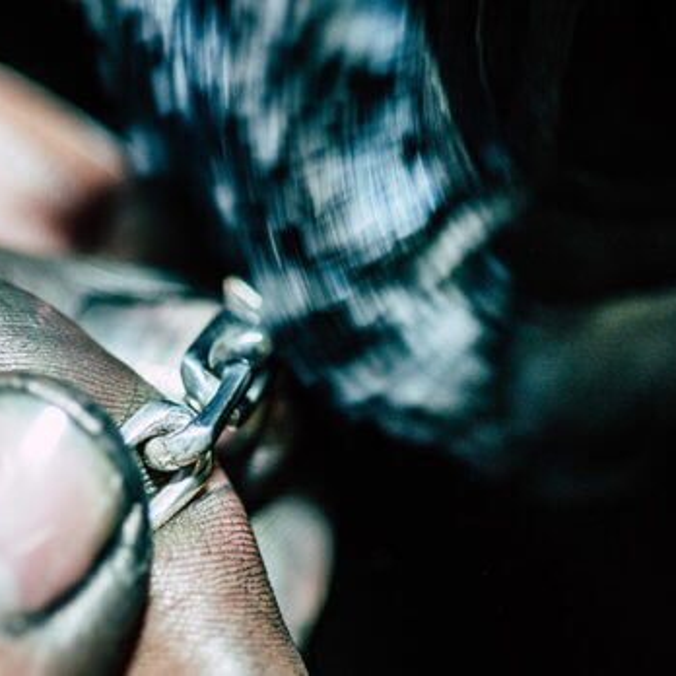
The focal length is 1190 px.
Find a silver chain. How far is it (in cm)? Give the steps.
Position in the image: (206, 401)
Edges: (152, 527), (257, 294)
Size in the image = √((257 - 152)² + (527 - 294)²) = 256 px
Real size ≈ 1.6 cm
Distance from the camera = focal length × real size / size in the image = 1190 × 1.6 / 256 = 7.4 cm
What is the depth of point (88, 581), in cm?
6.2
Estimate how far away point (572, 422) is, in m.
0.097
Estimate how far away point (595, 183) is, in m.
0.094
